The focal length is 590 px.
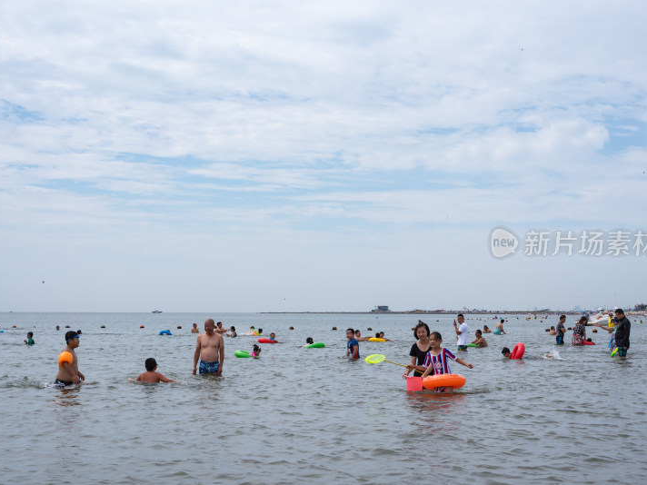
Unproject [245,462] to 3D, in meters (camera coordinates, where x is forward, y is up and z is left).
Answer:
(9.08, -3.39, 1.19)

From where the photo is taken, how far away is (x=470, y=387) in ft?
56.0

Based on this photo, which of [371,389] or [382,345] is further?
[382,345]

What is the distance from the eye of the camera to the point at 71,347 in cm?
1594

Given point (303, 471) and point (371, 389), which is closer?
point (303, 471)

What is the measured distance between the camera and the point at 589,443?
400 inches

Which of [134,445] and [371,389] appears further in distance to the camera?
[371,389]

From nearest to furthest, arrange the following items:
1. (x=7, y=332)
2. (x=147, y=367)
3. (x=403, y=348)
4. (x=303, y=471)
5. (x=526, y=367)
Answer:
(x=303, y=471)
(x=147, y=367)
(x=526, y=367)
(x=403, y=348)
(x=7, y=332)

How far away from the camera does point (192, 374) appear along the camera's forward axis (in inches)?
818

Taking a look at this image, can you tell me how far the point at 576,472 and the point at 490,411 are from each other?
15.7 ft

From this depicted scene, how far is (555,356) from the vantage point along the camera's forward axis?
87.9ft

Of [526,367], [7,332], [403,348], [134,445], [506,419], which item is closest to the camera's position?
[134,445]

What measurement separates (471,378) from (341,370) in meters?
5.57

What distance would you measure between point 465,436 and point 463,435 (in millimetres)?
73

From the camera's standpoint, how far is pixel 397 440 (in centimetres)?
1042

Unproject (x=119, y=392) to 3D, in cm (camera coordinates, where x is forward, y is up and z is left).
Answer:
(1638, -417, 565)

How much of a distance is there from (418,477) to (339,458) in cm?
156

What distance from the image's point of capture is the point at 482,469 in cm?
857

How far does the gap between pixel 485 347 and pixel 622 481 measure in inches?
1113

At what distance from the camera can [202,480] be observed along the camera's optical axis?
812 cm

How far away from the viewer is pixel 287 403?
14719 mm

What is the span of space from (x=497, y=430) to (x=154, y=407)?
7.86m

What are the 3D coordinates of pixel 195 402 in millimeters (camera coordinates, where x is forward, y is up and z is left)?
(14568, -3959, 3147)
